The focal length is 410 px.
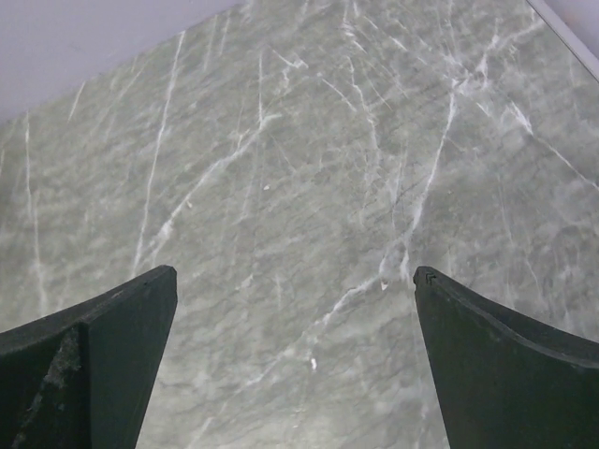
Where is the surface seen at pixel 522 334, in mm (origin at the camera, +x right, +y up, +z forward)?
(46, -22, 82)

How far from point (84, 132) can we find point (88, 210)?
116 mm

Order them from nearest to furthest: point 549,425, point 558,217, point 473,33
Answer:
point 549,425, point 558,217, point 473,33

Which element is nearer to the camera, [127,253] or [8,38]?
[127,253]

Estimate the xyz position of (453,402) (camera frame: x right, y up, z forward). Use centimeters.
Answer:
(4.2, -4.9, 10.9)

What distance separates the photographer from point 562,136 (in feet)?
0.93

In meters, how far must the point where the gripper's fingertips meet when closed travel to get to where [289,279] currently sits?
0.16

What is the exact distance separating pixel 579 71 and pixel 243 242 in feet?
0.96

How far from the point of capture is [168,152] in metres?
0.42

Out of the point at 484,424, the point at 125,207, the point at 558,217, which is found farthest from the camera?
the point at 125,207

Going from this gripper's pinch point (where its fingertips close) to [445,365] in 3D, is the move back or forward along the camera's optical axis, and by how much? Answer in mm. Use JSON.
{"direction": "back", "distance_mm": 35}

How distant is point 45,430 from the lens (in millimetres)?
78

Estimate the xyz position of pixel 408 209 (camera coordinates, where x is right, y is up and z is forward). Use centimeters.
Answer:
(8.1, 1.2, 30.2)

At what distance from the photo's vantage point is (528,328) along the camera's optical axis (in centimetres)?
8.6

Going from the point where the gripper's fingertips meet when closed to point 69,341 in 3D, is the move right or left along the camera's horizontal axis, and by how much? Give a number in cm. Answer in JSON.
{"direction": "left", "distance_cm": 4.6}

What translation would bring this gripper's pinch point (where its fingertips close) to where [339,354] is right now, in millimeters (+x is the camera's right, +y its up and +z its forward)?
(29, -70, 126)

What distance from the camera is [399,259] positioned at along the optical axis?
288 mm

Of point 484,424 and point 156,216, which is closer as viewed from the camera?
point 484,424

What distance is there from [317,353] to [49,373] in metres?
0.22

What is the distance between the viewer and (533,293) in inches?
9.83

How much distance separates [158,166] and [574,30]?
1.273 feet

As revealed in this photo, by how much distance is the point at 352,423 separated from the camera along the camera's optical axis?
0.25m

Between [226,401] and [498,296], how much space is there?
0.650ft

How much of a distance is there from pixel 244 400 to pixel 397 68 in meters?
0.30

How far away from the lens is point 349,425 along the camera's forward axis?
0.26 m

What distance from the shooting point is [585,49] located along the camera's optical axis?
0.31 metres
